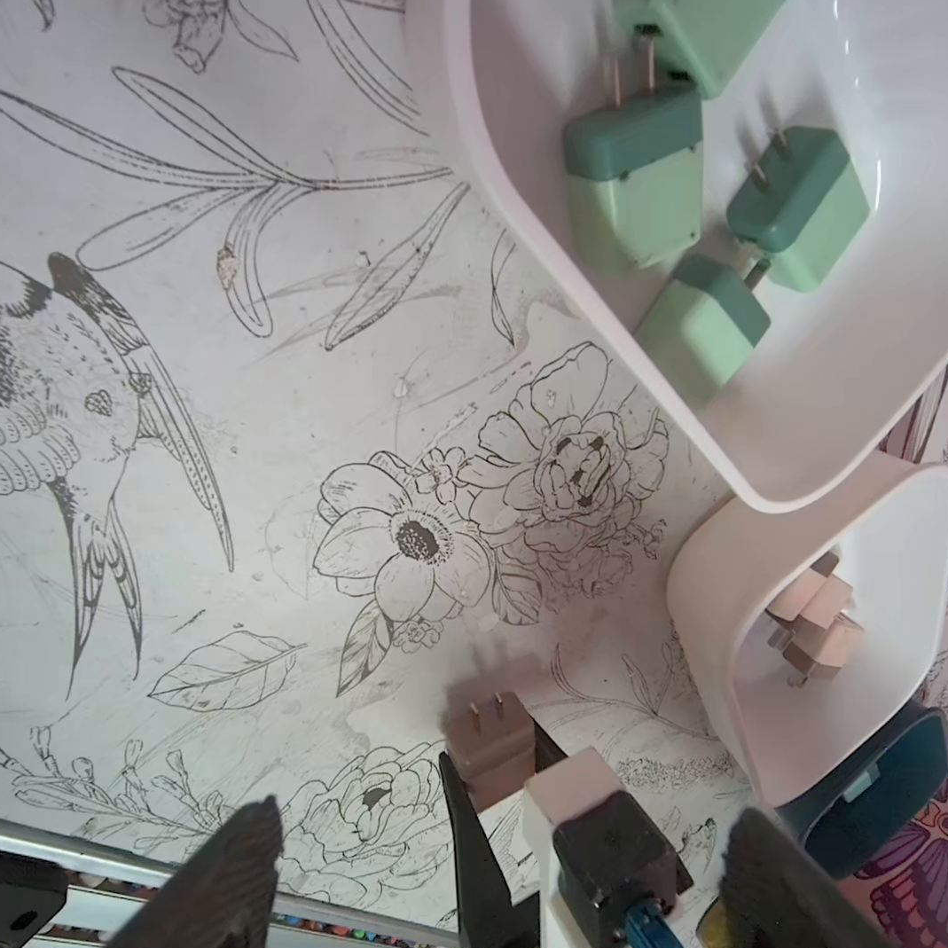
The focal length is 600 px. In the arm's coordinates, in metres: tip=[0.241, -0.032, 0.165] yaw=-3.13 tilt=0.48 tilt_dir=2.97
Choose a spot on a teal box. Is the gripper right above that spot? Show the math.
Teal box: at (631, 150)
Spot straight below the gripper: (304, 435)
Error right in the image ~ 0.110 m
Error up in the image ~ 0.082 m
Image right, in the arm's axes = (cos(yaw), sin(yaw)) = (cos(-3.13), sin(-3.13)) = (-1.000, -0.012)
Image up, in the arm's axes = (-sin(yaw), cos(yaw)) = (0.012, -1.000)
Move = error right * image right + error up * image up = 0.110 * (-1.000, -0.012) + 0.082 * (0.012, -1.000) = (-0.109, -0.083) m
Goal = tip + move = (0.241, -0.032) + (-0.109, -0.083) = (0.132, -0.115) m
Distance to move = sqrt((-0.109)**2 + (-0.083)**2) = 0.137 m
Lined up (within 0.02 m)? 0.137 >= 0.02, so no
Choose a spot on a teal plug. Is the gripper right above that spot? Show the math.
Teal plug: at (796, 209)
Spot straight below the gripper: (304, 435)
Error right in the image ~ 0.190 m
Error up in the image ~ 0.062 m
Image right, in the arm's axes = (cos(yaw), sin(yaw)) = (cos(-3.13), sin(-3.13)) = (-1.000, -0.012)
Image up, in the arm's axes = (-sin(yaw), cos(yaw)) = (0.012, -1.000)
Move = error right * image right + error up * image up = 0.190 * (-1.000, -0.012) + 0.062 * (0.012, -1.000) = (-0.189, -0.064) m
Goal = tip + move = (0.241, -0.032) + (-0.189, -0.064) = (0.052, -0.096) m
Distance to move = sqrt((-0.189)**2 + (-0.064)**2) = 0.200 m
Lined up (within 0.02 m)? 0.200 >= 0.02, so no
